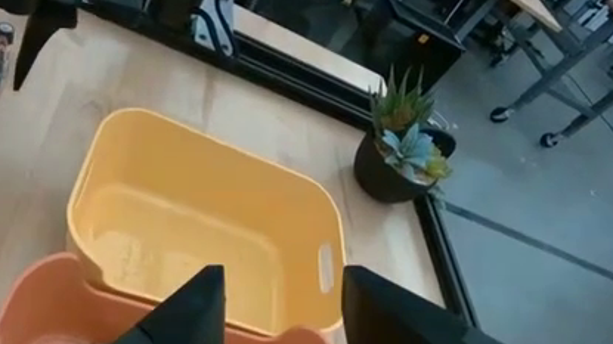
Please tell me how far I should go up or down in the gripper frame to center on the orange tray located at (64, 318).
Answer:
Down: 0.11 m.
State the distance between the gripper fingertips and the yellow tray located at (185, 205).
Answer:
About 0.31 m.
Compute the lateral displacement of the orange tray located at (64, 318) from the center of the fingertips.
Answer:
Left: 0.11 m.
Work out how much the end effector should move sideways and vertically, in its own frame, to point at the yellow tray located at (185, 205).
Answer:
Left: 0.06 m and down: 0.09 m.
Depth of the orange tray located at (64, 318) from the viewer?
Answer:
About 0.28 m.
